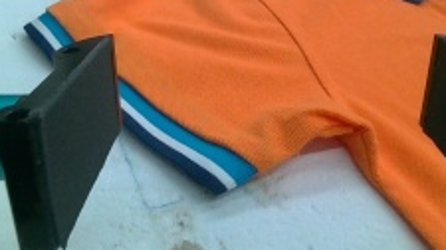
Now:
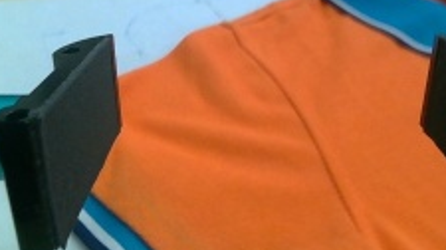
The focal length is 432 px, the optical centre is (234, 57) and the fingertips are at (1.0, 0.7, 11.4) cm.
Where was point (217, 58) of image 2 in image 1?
out of view
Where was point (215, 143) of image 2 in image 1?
[205, 40]
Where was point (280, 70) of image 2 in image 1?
[272, 0]
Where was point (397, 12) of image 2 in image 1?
out of view
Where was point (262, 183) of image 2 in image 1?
[246, 67]
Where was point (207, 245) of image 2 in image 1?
[191, 98]
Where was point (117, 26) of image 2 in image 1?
out of view
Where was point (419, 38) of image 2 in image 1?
out of view
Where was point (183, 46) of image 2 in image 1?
out of view
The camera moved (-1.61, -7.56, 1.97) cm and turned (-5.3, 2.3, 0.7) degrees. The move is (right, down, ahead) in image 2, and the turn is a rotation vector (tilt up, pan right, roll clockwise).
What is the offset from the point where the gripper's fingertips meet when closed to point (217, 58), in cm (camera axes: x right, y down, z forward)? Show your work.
Same point in image 1: out of view, so can't triangulate
Depth ≈ 27.0 cm
Right of the camera = (x - centre x) · depth / focal length = (217 - 234) · 27.0 / 432 = -1.1 cm
Down from the camera = (y - centre y) · depth / focal length = (58 - 57) · 27.0 / 432 = 0.1 cm
Offset = (right, down, depth) - fingertips = (-1.1, 0.1, 27.0) - (1.0, 0.7, 11.4) = (-2.1, -0.6, 15.6) cm
Between the fingers? no
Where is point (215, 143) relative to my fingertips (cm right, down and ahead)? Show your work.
Same point in image 1: (205, 40)
Lens distortion: small
Corrected for the turn = (205, 40) rotated by (5.3, -2.3, -0.7) degrees = (187, 0)
Shift in y = 0 - 143 = -143 px
Pixels from centre = 0 - 57 = -57 px
Depth = (focal length · move down - pixels from centre · move ahead) / shift = (432 · (-7.56) - (-57) · 1.97) / (-143) = (-3265.92 - (-112.29)) / (-143) = -3153.63 / (-143) = 22.1 cm
Right of the camera = (x - centre x) · depth / focal length = (215 - 234) · 22.1 / 432 = -1.0 cm
Down from the camera = (y - centre y) · depth / focal length = (143 - 57) · 22.1 / 432 = 4.4 cm
Offset = (right, down, depth) - fingertips = (-1.0, 4.4, 22.1) - (1.0, 0.7, 11.4) = (-2.0, 3.7, 10.7) cm
Between the fingers? no
